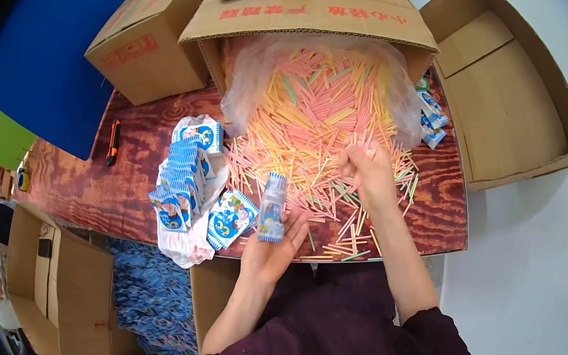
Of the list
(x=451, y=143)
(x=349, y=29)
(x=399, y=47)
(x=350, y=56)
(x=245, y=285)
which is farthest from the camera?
(x=451, y=143)

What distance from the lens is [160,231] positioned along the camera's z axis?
42.7 centimetres

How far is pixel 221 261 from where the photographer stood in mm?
459

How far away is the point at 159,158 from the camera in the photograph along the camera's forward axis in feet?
1.574

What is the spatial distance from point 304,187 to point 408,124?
23.3cm

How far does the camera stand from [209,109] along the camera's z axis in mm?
503

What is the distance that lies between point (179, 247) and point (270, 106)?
1.149 ft

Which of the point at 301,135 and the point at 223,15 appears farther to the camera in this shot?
the point at 301,135

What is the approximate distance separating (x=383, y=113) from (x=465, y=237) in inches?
14.52

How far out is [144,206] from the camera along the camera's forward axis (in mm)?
450

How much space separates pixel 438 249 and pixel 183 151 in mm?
587

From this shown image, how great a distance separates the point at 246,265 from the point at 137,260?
0.495m

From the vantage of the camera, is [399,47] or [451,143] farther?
[451,143]

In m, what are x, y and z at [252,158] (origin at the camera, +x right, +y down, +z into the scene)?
(-0.065, -0.039, 0.445)

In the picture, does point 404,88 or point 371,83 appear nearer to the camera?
point 404,88

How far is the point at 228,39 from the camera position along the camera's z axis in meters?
0.380

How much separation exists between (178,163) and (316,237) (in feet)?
1.002

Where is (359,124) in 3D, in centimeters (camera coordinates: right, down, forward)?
(15.4, -11.0, 42.1)

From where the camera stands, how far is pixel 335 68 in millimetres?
411

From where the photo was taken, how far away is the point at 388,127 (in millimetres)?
434

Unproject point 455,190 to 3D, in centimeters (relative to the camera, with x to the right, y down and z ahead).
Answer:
(41.9, 2.7, 41.0)

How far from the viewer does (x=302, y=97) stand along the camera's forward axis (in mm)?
417

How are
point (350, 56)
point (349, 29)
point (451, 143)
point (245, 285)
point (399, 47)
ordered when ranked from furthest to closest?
point (451, 143) > point (350, 56) > point (399, 47) > point (245, 285) > point (349, 29)
